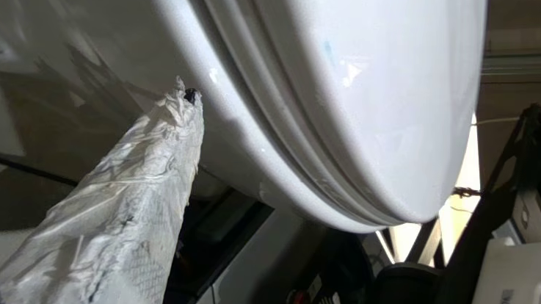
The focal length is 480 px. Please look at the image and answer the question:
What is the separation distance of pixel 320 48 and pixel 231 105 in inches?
1.68

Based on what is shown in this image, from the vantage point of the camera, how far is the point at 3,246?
0.541m

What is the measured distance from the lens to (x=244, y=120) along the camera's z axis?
19.0 cm

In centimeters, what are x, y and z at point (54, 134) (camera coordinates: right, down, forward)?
(-24.0, -2.0, 57.9)

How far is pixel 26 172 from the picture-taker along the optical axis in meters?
0.539

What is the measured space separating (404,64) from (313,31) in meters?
0.089

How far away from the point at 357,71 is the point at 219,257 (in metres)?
0.283

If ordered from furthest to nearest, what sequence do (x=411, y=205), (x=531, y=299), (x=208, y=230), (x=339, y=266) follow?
(x=339, y=266)
(x=208, y=230)
(x=531, y=299)
(x=411, y=205)

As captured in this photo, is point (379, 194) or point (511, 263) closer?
point (379, 194)

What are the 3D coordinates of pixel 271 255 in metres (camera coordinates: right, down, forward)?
(0.003, 0.101, 0.480)

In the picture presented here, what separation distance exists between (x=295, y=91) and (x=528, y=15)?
1.520 m

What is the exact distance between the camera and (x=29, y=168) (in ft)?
1.766

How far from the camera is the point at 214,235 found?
455 mm

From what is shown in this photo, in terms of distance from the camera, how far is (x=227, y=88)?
0.179 meters

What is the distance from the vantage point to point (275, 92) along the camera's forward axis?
0.178 meters

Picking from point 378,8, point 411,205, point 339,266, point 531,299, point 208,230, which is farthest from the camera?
point 339,266

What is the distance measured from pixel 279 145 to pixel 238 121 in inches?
0.88

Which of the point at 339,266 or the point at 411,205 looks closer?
the point at 411,205

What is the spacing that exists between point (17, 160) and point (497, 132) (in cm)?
107.3

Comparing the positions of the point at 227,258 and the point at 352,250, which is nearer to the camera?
the point at 227,258

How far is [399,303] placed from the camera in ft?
1.678

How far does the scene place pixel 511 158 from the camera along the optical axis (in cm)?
53.5

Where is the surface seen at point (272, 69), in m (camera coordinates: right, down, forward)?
(0.001, -0.029, 0.171)
